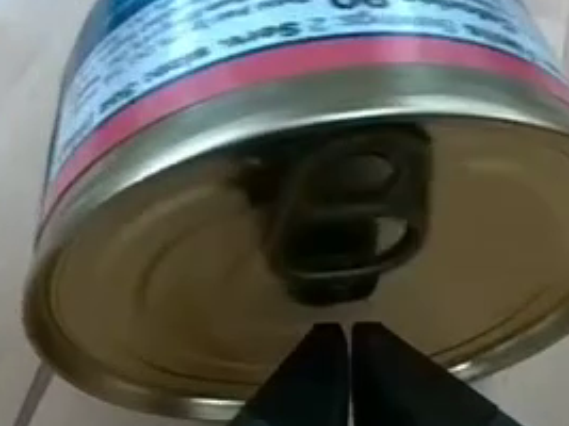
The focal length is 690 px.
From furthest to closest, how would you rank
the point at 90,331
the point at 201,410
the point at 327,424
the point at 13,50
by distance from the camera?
1. the point at 13,50
2. the point at 201,410
3. the point at 90,331
4. the point at 327,424

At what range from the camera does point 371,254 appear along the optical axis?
96 millimetres

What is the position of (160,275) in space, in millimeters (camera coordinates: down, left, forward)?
(9, 17, 94)

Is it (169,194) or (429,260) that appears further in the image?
(429,260)

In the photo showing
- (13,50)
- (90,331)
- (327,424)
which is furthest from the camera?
(13,50)

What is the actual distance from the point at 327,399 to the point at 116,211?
3.2 cm

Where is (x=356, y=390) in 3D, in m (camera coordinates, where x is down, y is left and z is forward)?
(0.023, -0.009, 0.090)

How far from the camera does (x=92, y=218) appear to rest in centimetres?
8.1

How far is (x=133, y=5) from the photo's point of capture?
92 mm

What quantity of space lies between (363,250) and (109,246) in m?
0.034

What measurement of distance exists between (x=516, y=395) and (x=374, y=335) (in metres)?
0.053

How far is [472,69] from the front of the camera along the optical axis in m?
0.080

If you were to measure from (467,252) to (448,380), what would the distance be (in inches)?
0.96

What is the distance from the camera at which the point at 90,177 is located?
3.20 inches

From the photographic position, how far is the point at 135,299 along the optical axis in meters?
0.097

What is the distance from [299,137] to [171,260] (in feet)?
0.091

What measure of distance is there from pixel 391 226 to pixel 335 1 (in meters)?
0.030

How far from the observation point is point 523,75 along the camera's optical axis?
0.276 feet

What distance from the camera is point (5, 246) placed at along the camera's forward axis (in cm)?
15.4

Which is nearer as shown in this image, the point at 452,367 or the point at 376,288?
the point at 376,288

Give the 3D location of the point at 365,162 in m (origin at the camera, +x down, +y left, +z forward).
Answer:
(-0.006, -0.009, 0.081)

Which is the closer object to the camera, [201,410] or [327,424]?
[327,424]

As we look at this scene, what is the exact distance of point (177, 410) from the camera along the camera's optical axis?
119 millimetres
